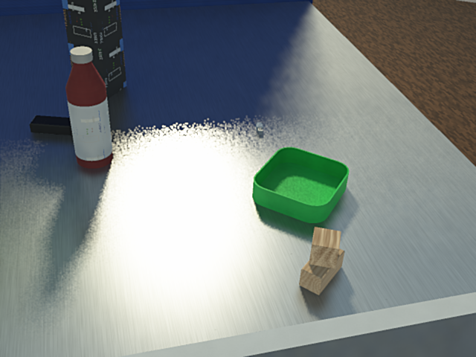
The camera is separated from the tray at pixel (300, 184) by 89 cm.
The camera is separated from the block at pixel (325, 248) by 69 cm.
The camera is separated from point (115, 46) by 107 cm.
